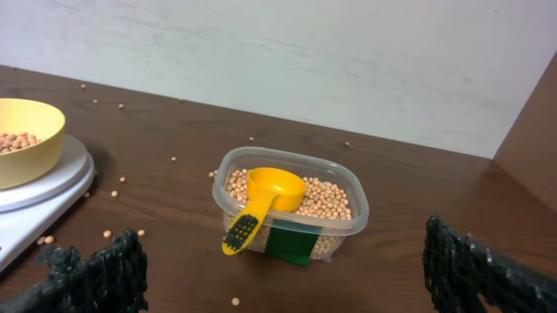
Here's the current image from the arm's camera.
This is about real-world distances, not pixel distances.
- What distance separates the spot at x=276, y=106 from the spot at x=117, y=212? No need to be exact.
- about 39 centimeters
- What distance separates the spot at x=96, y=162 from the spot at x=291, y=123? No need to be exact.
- about 37 centimeters
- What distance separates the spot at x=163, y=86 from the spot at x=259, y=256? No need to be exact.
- about 45 centimeters
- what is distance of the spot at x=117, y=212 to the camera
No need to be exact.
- about 31 centimeters
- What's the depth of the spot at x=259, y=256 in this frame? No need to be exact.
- about 30 centimeters
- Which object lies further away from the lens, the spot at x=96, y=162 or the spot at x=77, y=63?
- the spot at x=77, y=63
